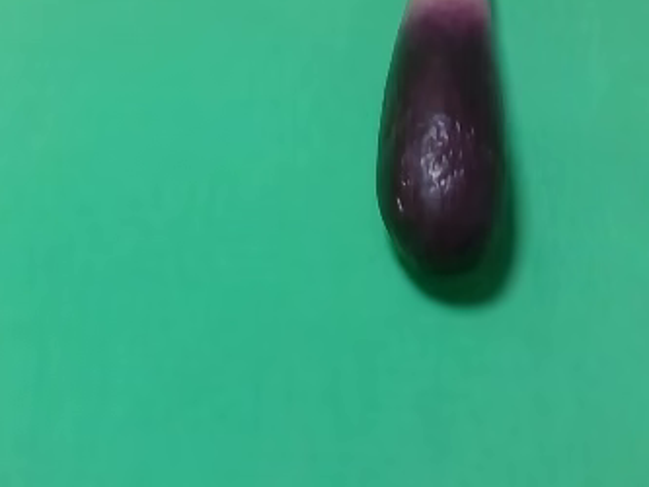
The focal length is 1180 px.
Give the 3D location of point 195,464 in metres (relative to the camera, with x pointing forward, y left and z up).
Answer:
(0.371, 0.041, -0.070)

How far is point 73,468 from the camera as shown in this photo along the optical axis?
368 mm

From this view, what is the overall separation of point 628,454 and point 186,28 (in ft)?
0.77

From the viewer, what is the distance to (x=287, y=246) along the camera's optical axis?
16.45 inches

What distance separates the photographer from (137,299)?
0.40 m

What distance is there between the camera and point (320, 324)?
0.40m

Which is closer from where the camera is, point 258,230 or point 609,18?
point 258,230

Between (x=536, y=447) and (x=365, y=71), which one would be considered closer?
(x=536, y=447)

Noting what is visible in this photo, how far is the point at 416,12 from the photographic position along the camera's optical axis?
1.442 ft

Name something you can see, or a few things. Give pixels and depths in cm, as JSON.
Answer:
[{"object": "eggplant", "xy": [443, 143], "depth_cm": 39.7}]

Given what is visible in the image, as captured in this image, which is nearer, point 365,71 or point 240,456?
point 240,456

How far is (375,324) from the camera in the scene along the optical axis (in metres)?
0.40

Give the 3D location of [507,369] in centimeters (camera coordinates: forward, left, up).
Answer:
(39.4, -6.0, -4.1)

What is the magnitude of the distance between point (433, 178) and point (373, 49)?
9.6 centimetres

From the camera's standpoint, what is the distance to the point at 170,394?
0.38 m

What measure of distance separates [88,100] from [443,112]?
139 mm

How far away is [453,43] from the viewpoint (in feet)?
1.38

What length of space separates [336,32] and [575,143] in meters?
0.10
